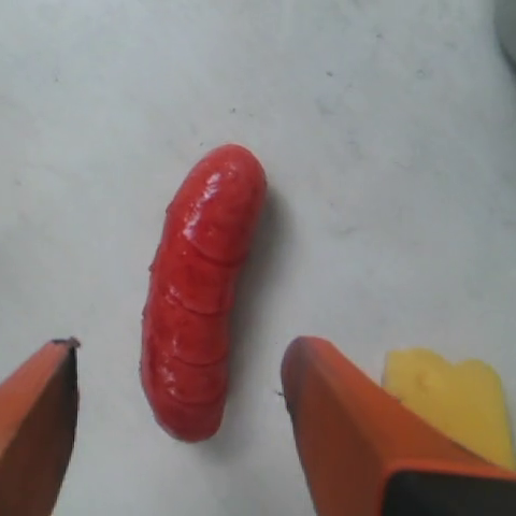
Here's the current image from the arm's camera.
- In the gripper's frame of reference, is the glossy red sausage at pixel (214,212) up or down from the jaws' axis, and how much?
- 26 millimetres up.
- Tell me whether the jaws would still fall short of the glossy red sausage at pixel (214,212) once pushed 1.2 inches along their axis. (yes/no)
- Yes.
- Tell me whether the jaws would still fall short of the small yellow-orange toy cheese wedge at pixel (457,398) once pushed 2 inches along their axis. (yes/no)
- No.
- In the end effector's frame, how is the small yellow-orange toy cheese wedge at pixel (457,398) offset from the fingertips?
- 79 millimetres to the right; 27 millimetres down; 28 millimetres forward.
